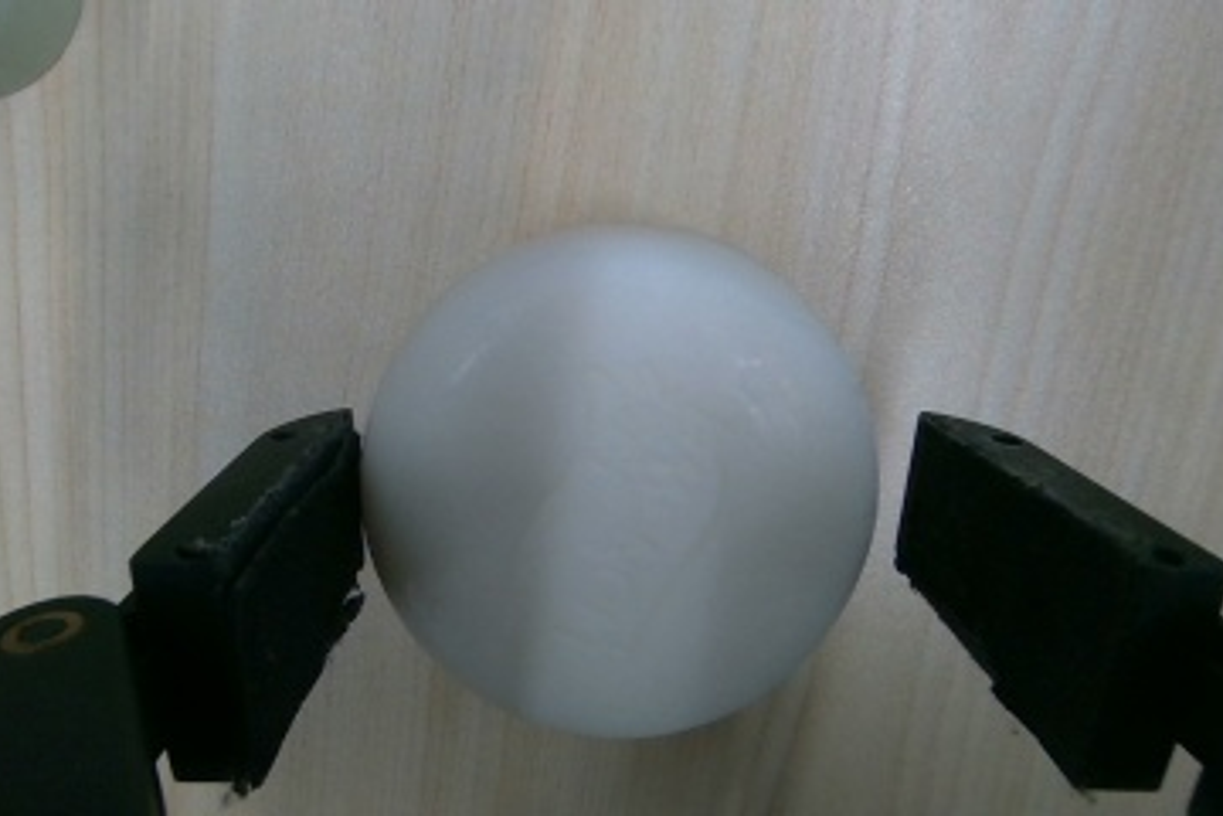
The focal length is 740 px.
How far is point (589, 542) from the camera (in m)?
0.09
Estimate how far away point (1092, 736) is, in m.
0.07
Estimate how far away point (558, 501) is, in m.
0.09
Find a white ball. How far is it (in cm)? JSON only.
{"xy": [619, 460], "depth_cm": 8.3}
